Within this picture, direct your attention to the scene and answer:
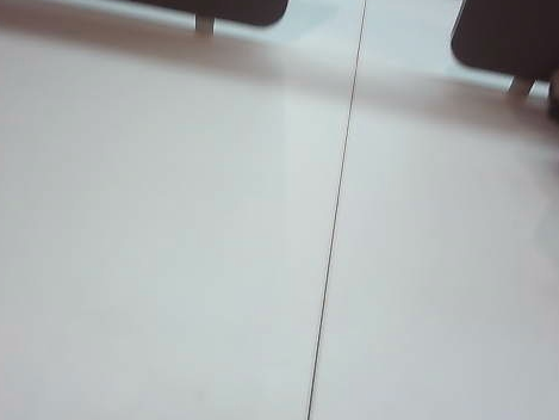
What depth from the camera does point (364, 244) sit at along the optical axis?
1.422 feet

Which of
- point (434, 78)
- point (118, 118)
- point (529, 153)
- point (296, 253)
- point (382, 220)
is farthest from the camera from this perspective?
point (434, 78)

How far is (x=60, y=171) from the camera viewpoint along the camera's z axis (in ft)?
1.473

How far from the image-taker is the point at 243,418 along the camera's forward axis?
303 mm

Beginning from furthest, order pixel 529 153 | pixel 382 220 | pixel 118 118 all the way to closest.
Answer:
pixel 529 153, pixel 118 118, pixel 382 220

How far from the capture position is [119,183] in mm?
448

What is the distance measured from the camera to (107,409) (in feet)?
0.967

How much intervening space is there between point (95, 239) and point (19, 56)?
1.006 feet

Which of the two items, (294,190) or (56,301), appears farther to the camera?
(294,190)

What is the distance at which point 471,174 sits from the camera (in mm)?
534

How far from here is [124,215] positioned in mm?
419

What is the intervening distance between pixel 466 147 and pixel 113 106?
0.362 meters

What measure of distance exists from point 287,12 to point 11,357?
2.078 ft

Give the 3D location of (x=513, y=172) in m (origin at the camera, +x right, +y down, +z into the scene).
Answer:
(0.231, -0.037, 0.549)

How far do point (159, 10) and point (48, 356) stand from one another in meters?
0.508

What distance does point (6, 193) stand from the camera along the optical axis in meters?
0.419

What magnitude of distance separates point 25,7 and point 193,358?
56.7 centimetres

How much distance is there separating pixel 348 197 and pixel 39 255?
255 mm

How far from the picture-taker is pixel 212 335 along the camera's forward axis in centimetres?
34.4

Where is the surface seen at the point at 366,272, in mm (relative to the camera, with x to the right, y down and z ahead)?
(65, 47, 409)

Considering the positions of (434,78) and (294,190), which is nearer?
(294,190)

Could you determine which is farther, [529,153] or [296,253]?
[529,153]

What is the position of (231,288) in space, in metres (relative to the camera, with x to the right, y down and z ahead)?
(-0.033, 0.055, 0.377)
